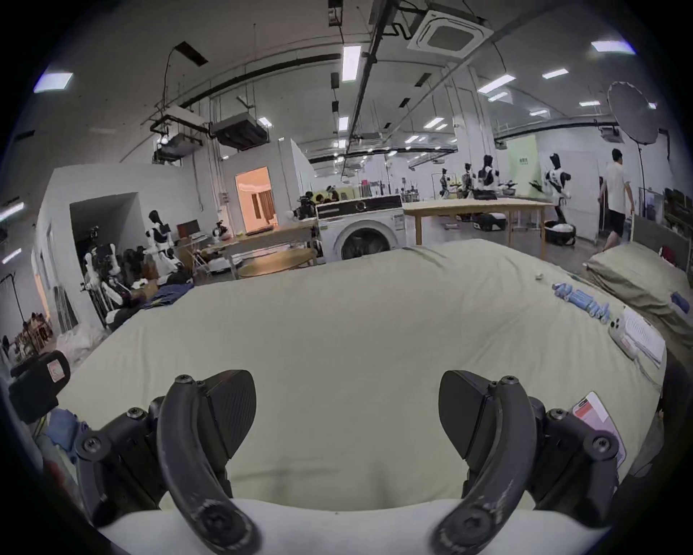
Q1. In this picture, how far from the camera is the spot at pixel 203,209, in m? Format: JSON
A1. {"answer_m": 4.840}

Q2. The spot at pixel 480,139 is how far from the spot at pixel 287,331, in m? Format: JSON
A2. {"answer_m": 7.229}

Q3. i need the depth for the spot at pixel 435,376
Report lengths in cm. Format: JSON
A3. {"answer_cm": 28.9}

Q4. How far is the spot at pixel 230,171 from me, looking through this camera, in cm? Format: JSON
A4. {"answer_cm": 518.5}

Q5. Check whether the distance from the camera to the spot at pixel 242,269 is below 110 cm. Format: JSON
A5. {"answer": false}

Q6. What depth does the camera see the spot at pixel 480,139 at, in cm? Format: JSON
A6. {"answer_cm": 442.4}

